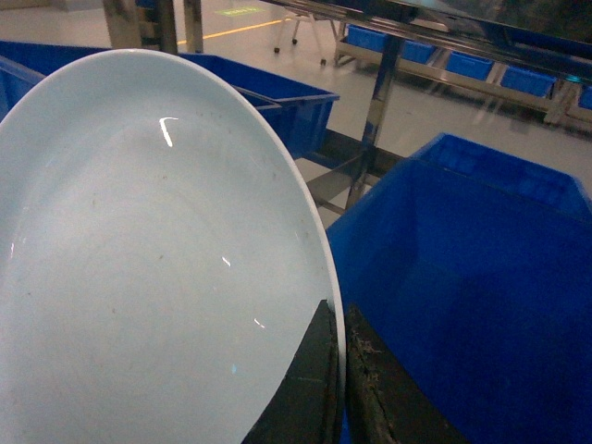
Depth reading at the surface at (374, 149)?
106.5 centimetres
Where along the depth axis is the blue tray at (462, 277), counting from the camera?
61.9 centimetres
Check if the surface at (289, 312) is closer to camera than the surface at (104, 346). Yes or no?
Yes
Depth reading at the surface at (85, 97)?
13.1 centimetres
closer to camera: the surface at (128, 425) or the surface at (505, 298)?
The surface at (128, 425)
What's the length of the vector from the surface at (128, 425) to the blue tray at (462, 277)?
59.3 centimetres
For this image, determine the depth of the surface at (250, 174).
11.5 centimetres
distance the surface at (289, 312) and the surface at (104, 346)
7.6 centimetres
